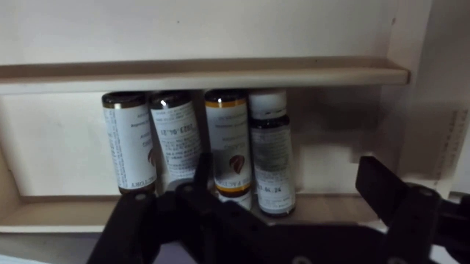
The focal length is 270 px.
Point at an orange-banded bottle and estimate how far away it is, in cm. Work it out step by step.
Pixel: (228, 139)
Edge pixels: (211, 151), (249, 148)
Size in pixels = √((249 − 211)² + (151 − 148)²) = 38 px
Real size ≈ 2.2 cm
Distance = focal length × real size / size in pixels = 270 × 2.2 / 38 = 15.6 cm
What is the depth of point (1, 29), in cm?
15.0
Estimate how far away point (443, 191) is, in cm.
15.8
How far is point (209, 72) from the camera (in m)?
0.154
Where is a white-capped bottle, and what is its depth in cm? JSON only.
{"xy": [273, 158], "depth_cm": 15.4}
